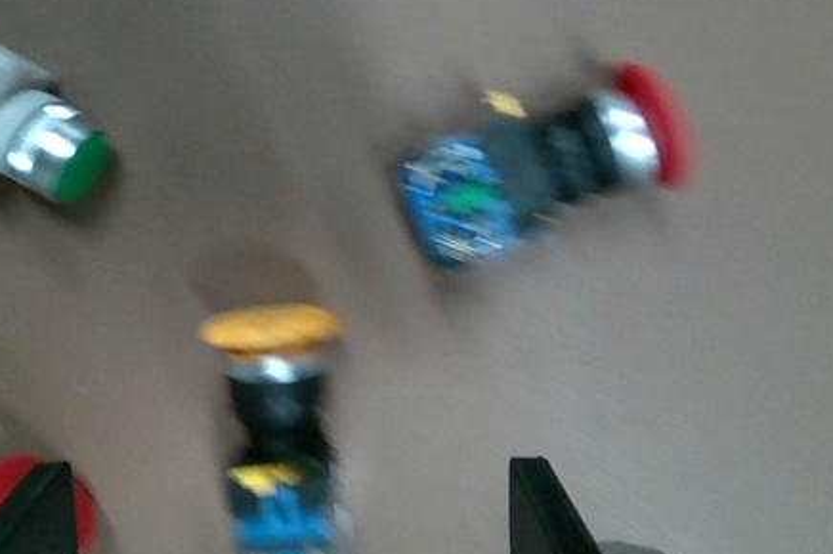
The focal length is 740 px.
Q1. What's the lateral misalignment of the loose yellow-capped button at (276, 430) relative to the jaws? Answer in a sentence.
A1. Measured sideways from the fingers, the position of the loose yellow-capped button at (276, 430) is 6 mm left.

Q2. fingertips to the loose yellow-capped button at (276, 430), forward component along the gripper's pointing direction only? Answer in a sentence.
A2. The forward offset of the loose yellow-capped button at (276, 430) from the gripper's fingertips along the approach axis is 37 mm.

